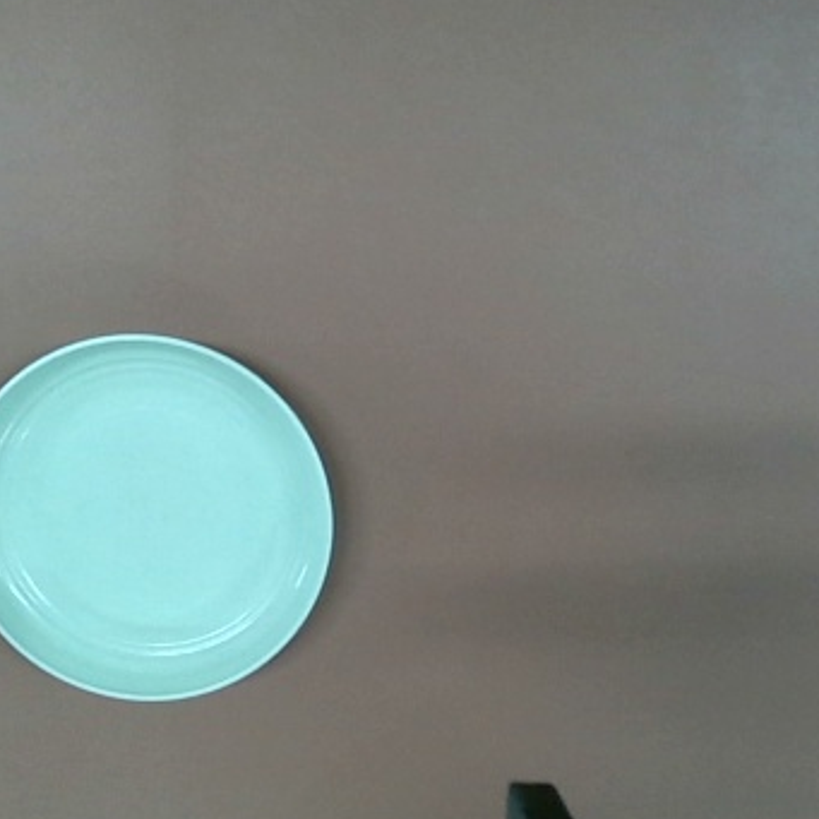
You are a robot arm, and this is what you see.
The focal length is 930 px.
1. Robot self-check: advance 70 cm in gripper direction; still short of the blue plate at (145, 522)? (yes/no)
no
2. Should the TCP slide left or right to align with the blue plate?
left
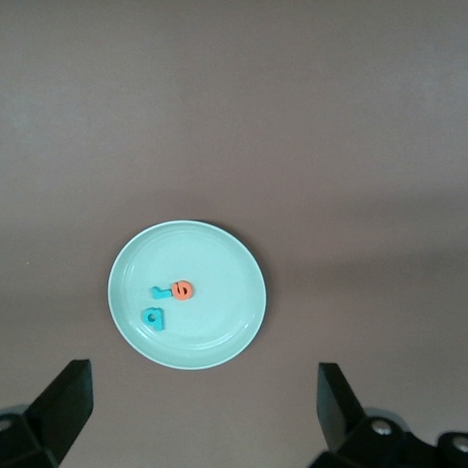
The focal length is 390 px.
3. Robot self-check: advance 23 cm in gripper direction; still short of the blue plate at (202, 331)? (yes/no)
yes
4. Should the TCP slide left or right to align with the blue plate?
left
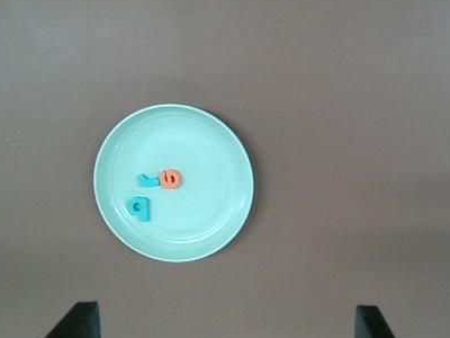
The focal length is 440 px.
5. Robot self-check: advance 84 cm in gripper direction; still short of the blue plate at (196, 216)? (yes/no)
no
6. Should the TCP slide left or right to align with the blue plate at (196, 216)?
left
